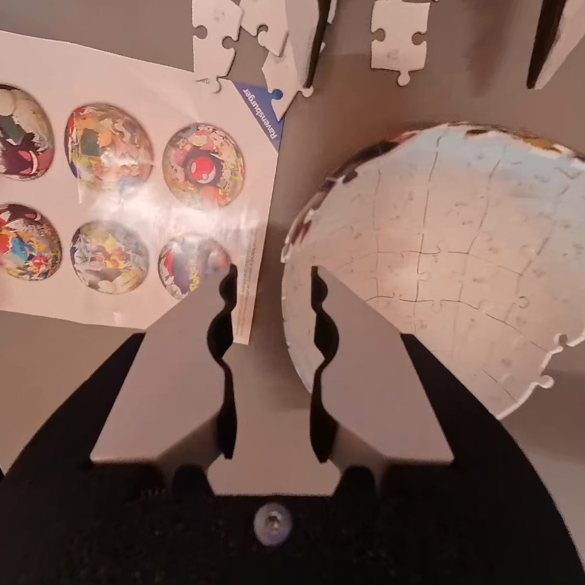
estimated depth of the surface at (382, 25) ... 0.166 meters.
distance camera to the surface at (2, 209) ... 0.176 meters.
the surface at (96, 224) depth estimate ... 0.182 meters.
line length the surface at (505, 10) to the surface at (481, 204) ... 0.097 meters.
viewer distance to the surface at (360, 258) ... 0.197 meters.
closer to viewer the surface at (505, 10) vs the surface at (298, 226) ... The surface at (298, 226).
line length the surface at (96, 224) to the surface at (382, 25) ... 0.183 meters.
